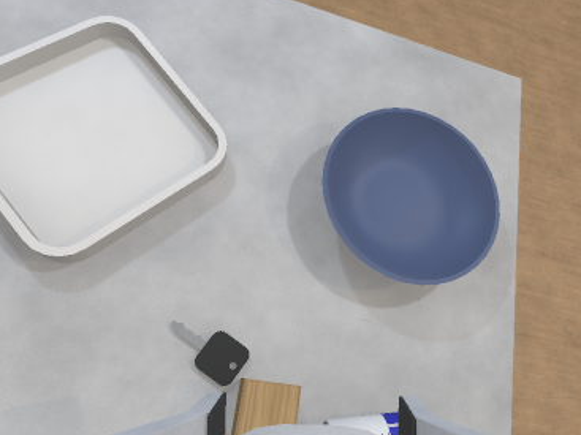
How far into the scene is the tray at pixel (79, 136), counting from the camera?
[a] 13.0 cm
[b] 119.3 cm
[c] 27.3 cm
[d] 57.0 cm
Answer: [c] 27.3 cm
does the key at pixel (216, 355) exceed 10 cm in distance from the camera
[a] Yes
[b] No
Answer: [a] Yes
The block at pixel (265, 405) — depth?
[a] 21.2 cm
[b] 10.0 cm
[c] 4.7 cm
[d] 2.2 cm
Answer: [a] 21.2 cm
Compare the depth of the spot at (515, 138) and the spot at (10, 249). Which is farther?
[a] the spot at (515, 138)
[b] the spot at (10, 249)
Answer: [a] the spot at (515, 138)
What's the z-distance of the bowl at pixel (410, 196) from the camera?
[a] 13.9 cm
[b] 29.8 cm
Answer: [b] 29.8 cm
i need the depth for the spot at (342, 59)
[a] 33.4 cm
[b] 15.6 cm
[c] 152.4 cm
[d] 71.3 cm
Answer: [a] 33.4 cm
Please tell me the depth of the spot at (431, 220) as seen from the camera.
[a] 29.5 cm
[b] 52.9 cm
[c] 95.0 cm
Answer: [a] 29.5 cm
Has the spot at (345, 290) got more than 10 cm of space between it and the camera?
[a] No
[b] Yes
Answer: [b] Yes
